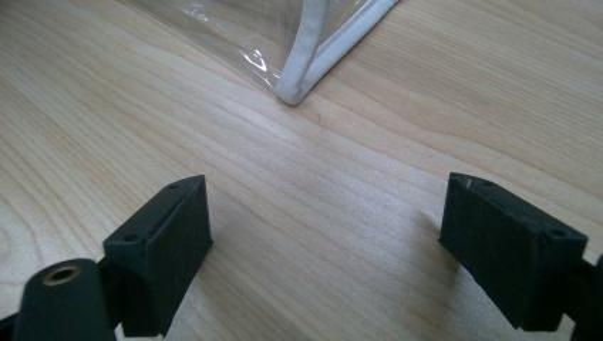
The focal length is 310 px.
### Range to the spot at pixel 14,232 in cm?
Around 11.5 cm

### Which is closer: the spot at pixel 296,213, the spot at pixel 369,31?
The spot at pixel 296,213

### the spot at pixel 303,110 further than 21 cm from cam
Nope

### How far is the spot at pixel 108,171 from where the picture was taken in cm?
Around 12.6 cm

